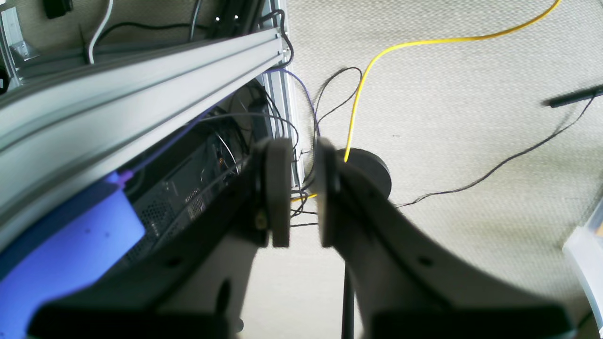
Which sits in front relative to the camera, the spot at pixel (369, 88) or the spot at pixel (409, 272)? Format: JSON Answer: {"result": "spot at pixel (409, 272)"}
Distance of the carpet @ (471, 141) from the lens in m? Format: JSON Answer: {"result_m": 0.616}
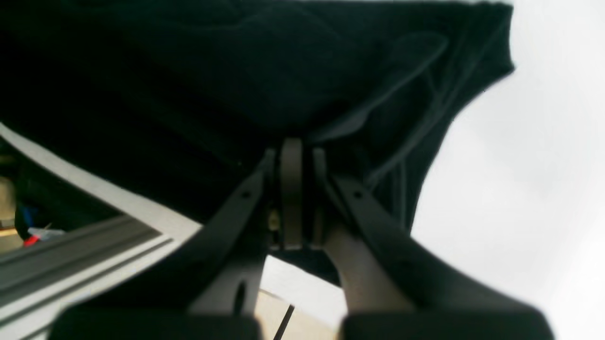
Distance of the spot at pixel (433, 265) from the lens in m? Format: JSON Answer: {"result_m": 0.056}
